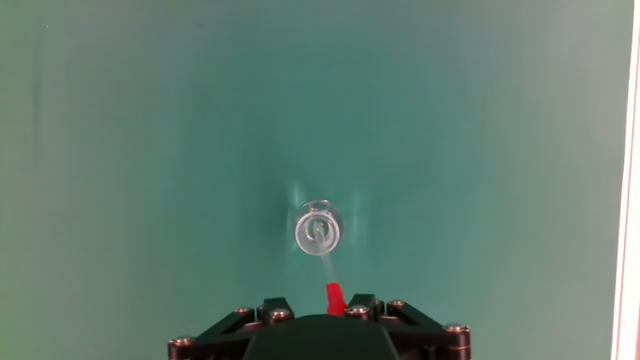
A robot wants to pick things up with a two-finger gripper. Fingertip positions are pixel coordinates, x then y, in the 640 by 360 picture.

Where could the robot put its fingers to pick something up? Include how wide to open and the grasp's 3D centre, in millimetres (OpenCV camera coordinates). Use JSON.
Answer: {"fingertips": [[284, 223], [352, 235]], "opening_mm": 62, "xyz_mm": [-5, 38, 400]}

